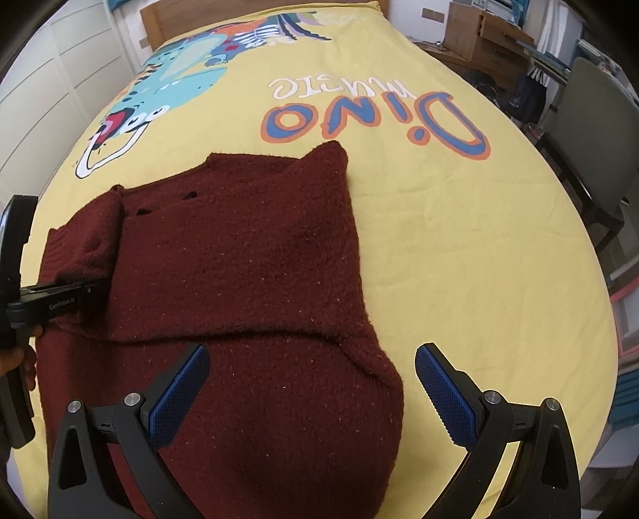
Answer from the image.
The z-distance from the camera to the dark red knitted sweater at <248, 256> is 21 centimeters.
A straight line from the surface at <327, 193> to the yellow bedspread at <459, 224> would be 14 centimeters long.
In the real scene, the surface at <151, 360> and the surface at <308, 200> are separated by 21 centimeters, point to point.
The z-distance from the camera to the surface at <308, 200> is 21 centimeters.
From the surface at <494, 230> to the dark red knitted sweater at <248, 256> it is 26 centimeters.
